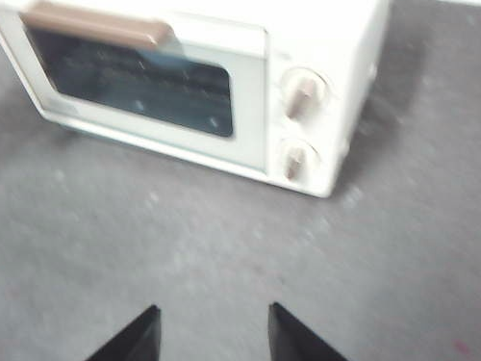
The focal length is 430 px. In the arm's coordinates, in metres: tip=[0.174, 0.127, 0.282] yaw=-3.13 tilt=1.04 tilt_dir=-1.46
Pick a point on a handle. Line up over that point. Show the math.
Handle: pixel (138, 33)
Going straight down, the gripper lands: below the picture
Error right in the picture ≈ -0.071 m
Error up in the picture ≈ 0.269 m
Picture right, in the arm's axes = (cos(yaw), sin(yaw)) = (cos(-3.13), sin(-3.13)) = (-1.000, -0.012)
Picture up, in the arm's axes = (-sin(yaw), cos(yaw)) = (0.012, -1.000)
Move = error right × picture right + error up × picture up = -0.071 × (-1.000, -0.012) + 0.269 × (0.012, -1.000) = (0.074, -0.268) m
Target = tip + move = (0.174, 0.127) + (0.074, -0.268) = (0.248, -0.141) m
Distance to move = √(0.074² + (-0.268)²) = 0.278 m
Lined up before moving (within 0.02 m)? 0.278 ≥ 0.02, so no
